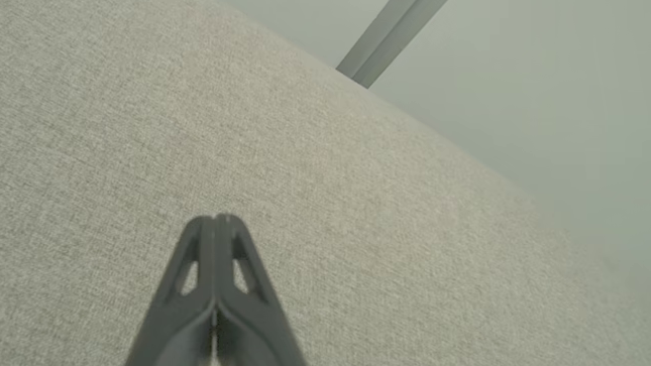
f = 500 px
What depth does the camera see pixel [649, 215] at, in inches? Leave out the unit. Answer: 39.5
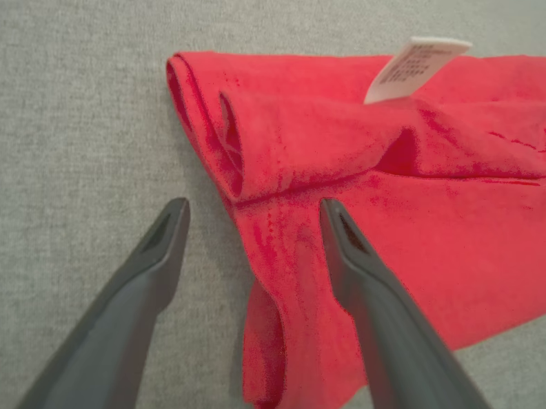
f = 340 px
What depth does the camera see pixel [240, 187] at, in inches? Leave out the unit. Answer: 4.8
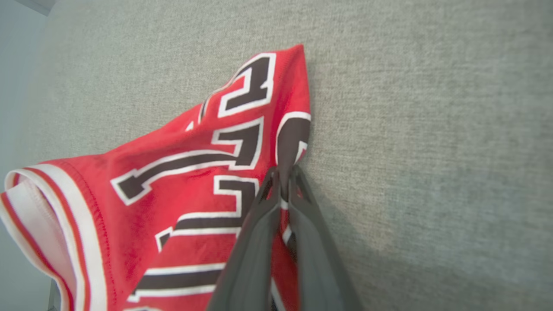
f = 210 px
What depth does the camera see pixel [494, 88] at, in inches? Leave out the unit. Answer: 2.7
